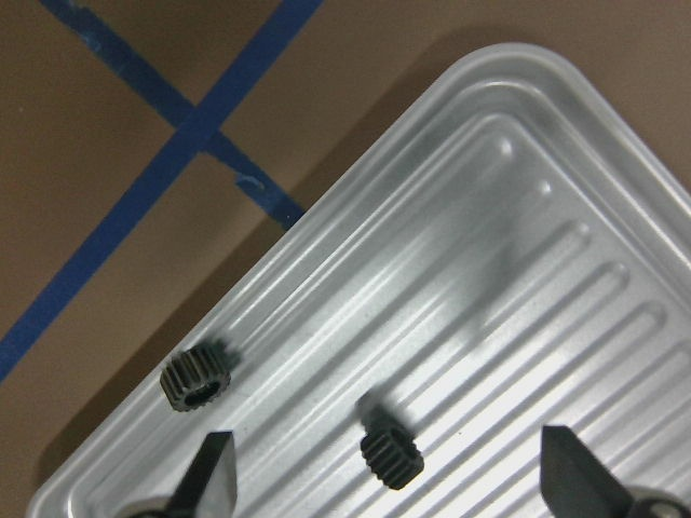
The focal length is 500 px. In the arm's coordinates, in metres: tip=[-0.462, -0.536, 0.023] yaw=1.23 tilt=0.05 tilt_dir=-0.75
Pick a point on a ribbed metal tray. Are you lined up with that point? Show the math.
Ribbed metal tray: at (488, 275)
Going straight down, the gripper lands at: (381, 406)
Offset right in the picture ~ 0.037 m
Offset up in the picture ~ 0.049 m
Picture right, in the arm's axes = (cos(yaw), sin(yaw)) = (cos(1.23), sin(1.23)) = (0.334, 0.942)
Picture up, in the arm's axes = (-sin(yaw), cos(yaw)) = (-0.942, 0.334)
Move = offset right * picture right + offset up * picture up = 0.037 * (0.334, 0.942) + 0.049 * (-0.942, 0.334) = (-0.034, 0.051) m
Target = tip + move = (-0.462, -0.536) + (-0.034, 0.051) = (-0.496, -0.485) m
Length of the move = sqrt((-0.034)**2 + 0.051**2) = 0.061 m
Lined up (within 0.02 m)? 0.061 >= 0.02, so no
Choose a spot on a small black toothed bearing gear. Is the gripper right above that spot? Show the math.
Small black toothed bearing gear: at (195, 377)
Going straight down, the gripper lands at: (381, 406)
Offset right in the picture ~ -0.062 m
Offset up in the picture ~ 0.018 m
Picture right, in the arm's axes = (cos(yaw), sin(yaw)) = (cos(1.23), sin(1.23)) = (0.334, 0.942)
Picture up, in the arm's axes = (-sin(yaw), cos(yaw)) = (-0.942, 0.334)
Move = offset right * picture right + offset up * picture up = -0.062 * (0.334, 0.942) + 0.018 * (-0.942, 0.334) = (-0.038, -0.052) m
Target = tip + move = (-0.462, -0.536) + (-0.038, -0.052) = (-0.500, -0.588) m
Length of the move = sqrt((-0.038)**2 + (-0.052)**2) = 0.064 m
Lined up (within 0.02 m)? 0.064 >= 0.02, so no
